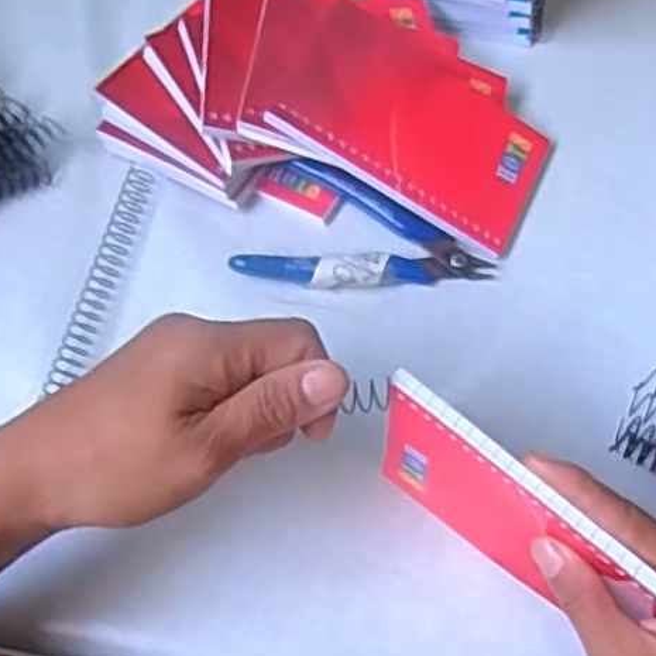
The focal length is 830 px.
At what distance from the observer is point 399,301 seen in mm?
412

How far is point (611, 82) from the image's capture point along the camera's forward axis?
18.79 inches

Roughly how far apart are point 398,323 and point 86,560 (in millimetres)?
178

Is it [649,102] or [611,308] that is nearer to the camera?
[611,308]

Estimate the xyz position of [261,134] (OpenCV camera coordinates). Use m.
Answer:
(-0.029, -0.089, 0.417)

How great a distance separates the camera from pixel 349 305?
41.3cm

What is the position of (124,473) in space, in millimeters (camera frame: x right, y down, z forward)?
(-65, 48, 275)

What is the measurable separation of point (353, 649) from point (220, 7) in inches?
12.20

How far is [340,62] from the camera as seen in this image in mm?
431

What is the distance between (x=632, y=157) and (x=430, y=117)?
115 mm

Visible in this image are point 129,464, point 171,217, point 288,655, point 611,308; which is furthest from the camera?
point 171,217

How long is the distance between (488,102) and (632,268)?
0.118m

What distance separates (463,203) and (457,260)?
0.028 meters

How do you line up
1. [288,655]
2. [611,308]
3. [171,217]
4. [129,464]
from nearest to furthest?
[129,464] < [288,655] < [611,308] < [171,217]

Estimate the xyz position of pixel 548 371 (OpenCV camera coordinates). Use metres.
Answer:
(0.107, 0.021, 0.389)

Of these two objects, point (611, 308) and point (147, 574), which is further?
point (611, 308)

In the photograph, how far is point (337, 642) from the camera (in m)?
0.330

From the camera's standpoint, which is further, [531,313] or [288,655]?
[531,313]

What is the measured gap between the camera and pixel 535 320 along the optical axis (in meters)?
0.403

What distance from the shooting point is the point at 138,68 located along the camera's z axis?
453 millimetres

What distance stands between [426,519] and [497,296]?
0.122 m

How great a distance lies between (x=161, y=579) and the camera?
0.351 m

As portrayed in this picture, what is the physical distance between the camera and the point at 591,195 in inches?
17.31
